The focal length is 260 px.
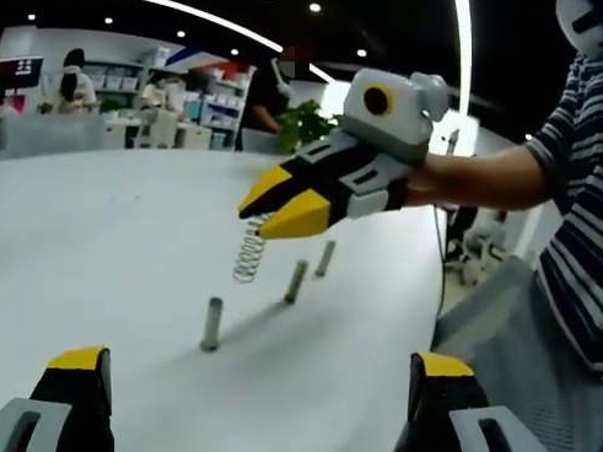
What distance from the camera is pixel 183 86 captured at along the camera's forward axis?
3.263 meters

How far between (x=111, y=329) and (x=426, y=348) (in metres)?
0.373

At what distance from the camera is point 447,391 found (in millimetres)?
68

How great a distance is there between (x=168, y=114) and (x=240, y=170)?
2129 mm

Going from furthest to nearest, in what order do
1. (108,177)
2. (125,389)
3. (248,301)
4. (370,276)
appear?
1. (108,177)
2. (370,276)
3. (248,301)
4. (125,389)

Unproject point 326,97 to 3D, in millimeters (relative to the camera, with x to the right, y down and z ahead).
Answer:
(593, -2739, 5090)

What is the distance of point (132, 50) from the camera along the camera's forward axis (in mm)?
3270

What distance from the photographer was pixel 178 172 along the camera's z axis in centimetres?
74.8

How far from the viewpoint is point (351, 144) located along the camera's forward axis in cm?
21.9

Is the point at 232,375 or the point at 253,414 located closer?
the point at 253,414

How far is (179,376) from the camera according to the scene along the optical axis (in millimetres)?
172

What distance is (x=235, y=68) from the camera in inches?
187.93

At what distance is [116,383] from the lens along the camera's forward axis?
13.7 centimetres

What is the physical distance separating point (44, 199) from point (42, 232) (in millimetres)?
164

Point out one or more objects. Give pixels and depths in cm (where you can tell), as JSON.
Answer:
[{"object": "bare pin", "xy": [211, 324], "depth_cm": 19.7}, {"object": "spring", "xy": [247, 253]}]

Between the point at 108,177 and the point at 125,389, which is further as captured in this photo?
the point at 108,177

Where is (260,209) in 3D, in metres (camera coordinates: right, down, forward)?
(-0.028, -0.012, 0.181)

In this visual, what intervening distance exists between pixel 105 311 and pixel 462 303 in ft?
1.583
